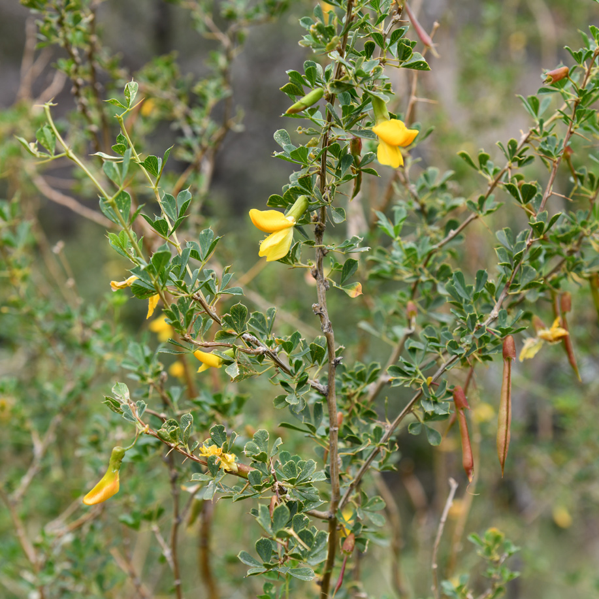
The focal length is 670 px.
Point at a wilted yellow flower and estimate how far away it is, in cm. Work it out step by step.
Pixel: (108, 479)
Endpoints: (90, 505), (124, 449)
Apparent span = √((124 − 90)² + (505 − 449)²) = 66 px
Physical span ≈ 2.2 cm
Distance from the camera = focal length × physical span ÷ apparent span = 670 × 2.2 ÷ 66 = 22.3 cm
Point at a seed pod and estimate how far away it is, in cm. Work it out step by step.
Pixel: (505, 403)
Endpoints: (503, 474), (509, 335)
Apparent span = √((509 − 503)² + (474 − 335)²) = 139 px
Physical span ≈ 5.1 cm
Distance from the camera = focal length × physical span ÷ apparent span = 670 × 5.1 ÷ 139 = 24.6 cm
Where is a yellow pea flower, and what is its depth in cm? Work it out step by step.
Pixel: (277, 228)
Endpoints: (262, 255), (300, 196)
Apparent span = √((300 − 262)² + (255 − 196)²) = 70 px
Physical span ≈ 2.3 cm
Distance from the camera = focal length × physical span ÷ apparent span = 670 × 2.3 ÷ 70 = 22.0 cm
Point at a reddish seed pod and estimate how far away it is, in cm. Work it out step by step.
Pixel: (463, 431)
Endpoints: (458, 385), (469, 481)
Apparent span = √((469 − 458)² + (481 − 385)²) = 97 px
Physical span ≈ 3.5 cm
Distance from the camera = focal length × physical span ÷ apparent span = 670 × 3.5 ÷ 97 = 24.2 cm
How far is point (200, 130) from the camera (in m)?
0.36
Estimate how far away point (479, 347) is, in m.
0.24
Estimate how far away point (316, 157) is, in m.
0.22
